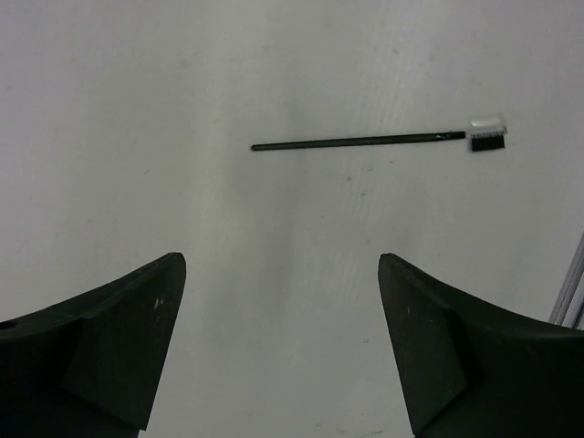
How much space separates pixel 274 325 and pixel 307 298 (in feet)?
0.115

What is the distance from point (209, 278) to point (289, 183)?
9.4 cm

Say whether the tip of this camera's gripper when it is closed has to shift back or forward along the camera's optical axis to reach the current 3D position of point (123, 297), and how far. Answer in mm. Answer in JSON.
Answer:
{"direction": "back", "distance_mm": 52}

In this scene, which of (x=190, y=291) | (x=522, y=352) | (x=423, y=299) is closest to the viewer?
(x=522, y=352)

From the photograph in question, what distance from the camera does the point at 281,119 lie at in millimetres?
239

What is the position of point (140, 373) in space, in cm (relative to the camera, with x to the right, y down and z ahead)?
(-4.7, 4.6, 10.9)

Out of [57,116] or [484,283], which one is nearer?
[57,116]

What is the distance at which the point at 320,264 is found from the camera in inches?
10.56

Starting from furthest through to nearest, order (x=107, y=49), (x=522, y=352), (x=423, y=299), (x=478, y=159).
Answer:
(x=478, y=159)
(x=107, y=49)
(x=423, y=299)
(x=522, y=352)

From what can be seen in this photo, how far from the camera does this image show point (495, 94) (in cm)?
23.7

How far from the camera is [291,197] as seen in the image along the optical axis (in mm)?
254

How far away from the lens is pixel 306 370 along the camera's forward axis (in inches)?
11.60

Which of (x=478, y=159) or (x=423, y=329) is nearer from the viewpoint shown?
(x=423, y=329)

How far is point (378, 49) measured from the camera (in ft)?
0.747

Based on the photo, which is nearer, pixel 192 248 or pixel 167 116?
pixel 167 116

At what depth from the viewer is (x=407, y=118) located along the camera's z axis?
0.788 feet

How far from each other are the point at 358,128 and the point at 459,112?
6.9 centimetres

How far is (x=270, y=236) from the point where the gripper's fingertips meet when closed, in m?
0.113

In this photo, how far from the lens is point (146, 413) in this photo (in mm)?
114

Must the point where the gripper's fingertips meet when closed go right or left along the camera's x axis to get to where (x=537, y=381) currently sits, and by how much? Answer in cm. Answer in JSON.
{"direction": "right", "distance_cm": 4.4}

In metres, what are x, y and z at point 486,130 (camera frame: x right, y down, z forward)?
(0.132, -0.064, 0.242)

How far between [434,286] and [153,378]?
9.6 centimetres

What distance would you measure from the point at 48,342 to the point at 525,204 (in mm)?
291

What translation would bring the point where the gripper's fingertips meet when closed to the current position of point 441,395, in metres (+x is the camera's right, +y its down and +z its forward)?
(0.043, 0.027, -0.061)

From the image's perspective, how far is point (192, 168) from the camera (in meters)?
0.246

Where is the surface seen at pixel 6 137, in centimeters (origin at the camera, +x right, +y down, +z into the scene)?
(-19.3, -5.8, 23.6)

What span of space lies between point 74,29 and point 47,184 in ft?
0.339
